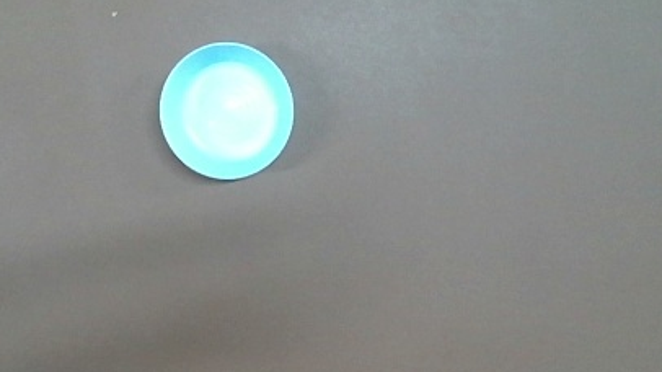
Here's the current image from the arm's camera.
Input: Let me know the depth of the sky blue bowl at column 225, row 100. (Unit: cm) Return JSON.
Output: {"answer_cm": 59.6}
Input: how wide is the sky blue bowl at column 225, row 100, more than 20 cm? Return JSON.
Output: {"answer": false}
